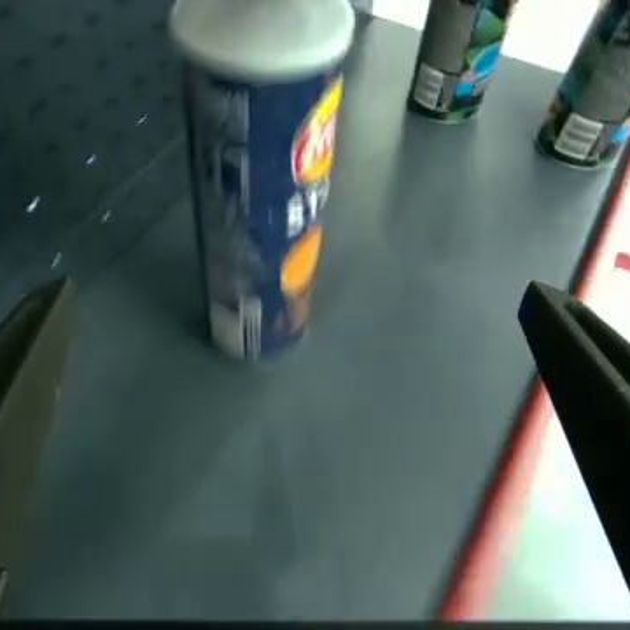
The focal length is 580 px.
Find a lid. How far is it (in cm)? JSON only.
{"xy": [279, 41], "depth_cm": 20.6}
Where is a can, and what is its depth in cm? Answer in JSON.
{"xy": [448, 70], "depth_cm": 47.5}
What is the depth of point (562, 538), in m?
0.307
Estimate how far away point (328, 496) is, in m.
0.316
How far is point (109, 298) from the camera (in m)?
0.404
